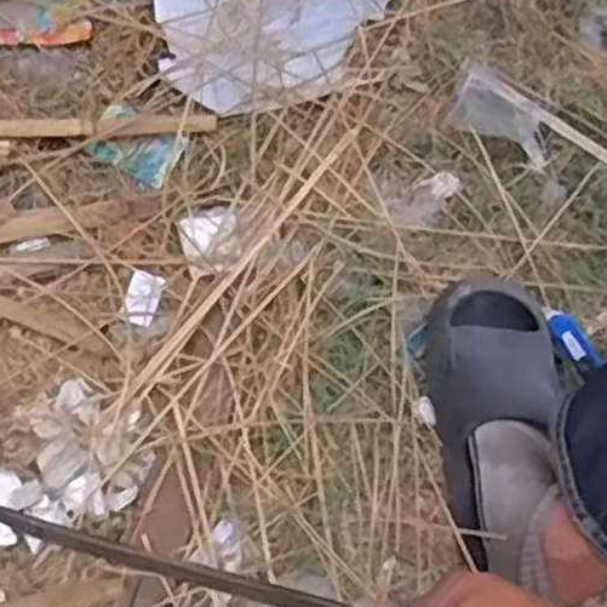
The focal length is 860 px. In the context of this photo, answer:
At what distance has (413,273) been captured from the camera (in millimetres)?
834

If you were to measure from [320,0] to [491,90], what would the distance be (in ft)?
0.76

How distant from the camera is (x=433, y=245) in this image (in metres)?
0.85

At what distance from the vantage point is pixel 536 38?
3.048ft

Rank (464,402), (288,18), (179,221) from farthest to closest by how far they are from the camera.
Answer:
(288,18) > (179,221) > (464,402)

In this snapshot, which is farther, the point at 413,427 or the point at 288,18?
the point at 288,18

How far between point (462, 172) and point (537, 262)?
0.401ft

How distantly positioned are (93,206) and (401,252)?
0.31 metres

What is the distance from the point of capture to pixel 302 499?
2.523ft

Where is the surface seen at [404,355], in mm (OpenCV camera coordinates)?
(97, 50, 820)

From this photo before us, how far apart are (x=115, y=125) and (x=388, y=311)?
0.34 m

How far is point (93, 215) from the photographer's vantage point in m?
0.85

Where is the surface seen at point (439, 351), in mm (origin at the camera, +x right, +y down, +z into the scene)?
(127, 45, 799)

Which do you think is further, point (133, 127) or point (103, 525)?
point (133, 127)

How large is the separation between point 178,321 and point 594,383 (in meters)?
0.39

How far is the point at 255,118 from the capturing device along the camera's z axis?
0.89 metres

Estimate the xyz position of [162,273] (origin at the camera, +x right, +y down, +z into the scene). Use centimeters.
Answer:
(-13.9, -3.0, 84.5)

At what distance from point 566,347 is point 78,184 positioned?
1.666 ft

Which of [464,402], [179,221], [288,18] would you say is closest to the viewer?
[464,402]

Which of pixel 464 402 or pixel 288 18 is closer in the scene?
pixel 464 402

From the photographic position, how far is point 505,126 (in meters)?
0.87

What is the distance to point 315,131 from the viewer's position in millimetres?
887

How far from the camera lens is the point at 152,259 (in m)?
0.85
